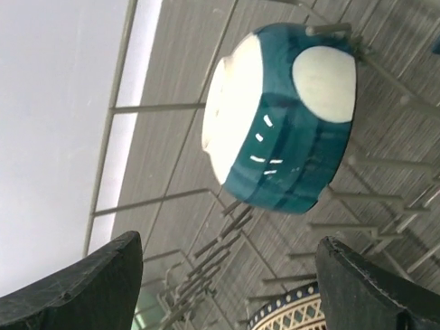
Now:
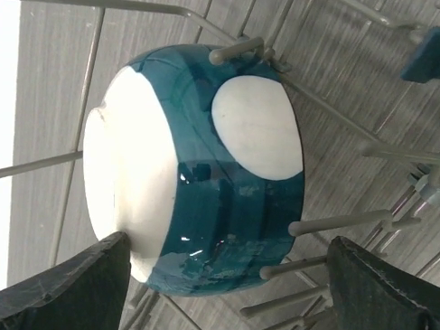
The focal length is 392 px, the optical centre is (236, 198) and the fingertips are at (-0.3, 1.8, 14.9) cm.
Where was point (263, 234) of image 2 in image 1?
[309, 159]
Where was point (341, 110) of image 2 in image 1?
[410, 88]
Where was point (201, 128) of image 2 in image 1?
[283, 73]
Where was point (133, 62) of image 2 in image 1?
[251, 32]
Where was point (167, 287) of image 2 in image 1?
[237, 187]
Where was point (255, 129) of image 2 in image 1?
[321, 82]
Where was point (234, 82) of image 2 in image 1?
[316, 49]
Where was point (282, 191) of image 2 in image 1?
[330, 129]
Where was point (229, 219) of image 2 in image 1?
[286, 140]
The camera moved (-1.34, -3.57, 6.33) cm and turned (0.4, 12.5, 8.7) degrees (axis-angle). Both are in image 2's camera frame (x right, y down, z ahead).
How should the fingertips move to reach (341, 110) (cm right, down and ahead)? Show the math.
In image 1: (410, 88)
Lens distortion: small
Corrected for the turn = (410, 88) rotated by (-0.4, -12.5, -8.7) degrees = (299, 81)
Parallax in x = 299 - 341 = -42 px
Pixels from centre = 299 - 236 = 63 px
Depth = (focal length * move right - pixels from centre * move ahead) / parallax = (392 * (-1.34) - 63 * 6.33) / (-42) = (-525.28 - 398.79) / (-42) = -924.07 / (-42) = 22.0 cm
Right of the camera = (x - centre x) * depth / focal length = (341 - 236) * 22.0 / 392 = 5.9 cm
Down from the camera = (y - centre y) * depth / focal length = (110 - 198) * 22.0 / 392 = -4.9 cm
Offset = (right, down, depth) - fingertips = (5.9, -4.9, 22.0) - (-0.3, 1.8, 14.9) = (6.2, -6.7, 7.1) cm
Would the fingertips close on that exact spot? no
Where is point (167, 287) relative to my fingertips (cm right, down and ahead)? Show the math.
In image 1: (237, 187)
Lens distortion: small
Corrected for the turn = (237, 187) rotated by (-0.4, -12.5, -8.7) degrees = (149, 196)
Parallax in y = 196 - 287 = -91 px
Pixels from centre = 196 - 198 = -2 px
Depth = (focal length * move down - pixels from centre * move ahead) / parallax = (392 * (-3.57) - (-2) * 6.33) / (-91) = (-1399.44 - (-12.66)) / (-91) = -1386.78 / (-91) = 15.2 cm
Right of the camera = (x - centre x) * depth / focal length = (167 - 236) * 15.2 / 392 = -2.7 cm
Down from the camera = (y - centre y) * depth / focal length = (287 - 198) * 15.2 / 392 = 3.5 cm
Offset = (right, down, depth) - fingertips = (-2.7, 3.5, 15.2) - (-0.3, 1.8, 14.9) = (-2.4, 1.7, 0.3) cm
Would the fingertips close on that exact spot? maybe
